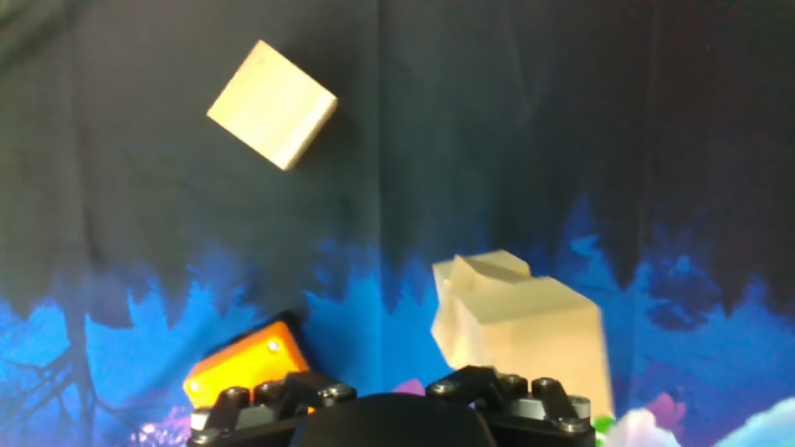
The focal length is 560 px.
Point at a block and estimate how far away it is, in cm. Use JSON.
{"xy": [275, 106], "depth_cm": 36.8}
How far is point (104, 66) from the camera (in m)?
0.408
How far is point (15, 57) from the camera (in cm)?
40.1
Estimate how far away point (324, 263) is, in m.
0.442
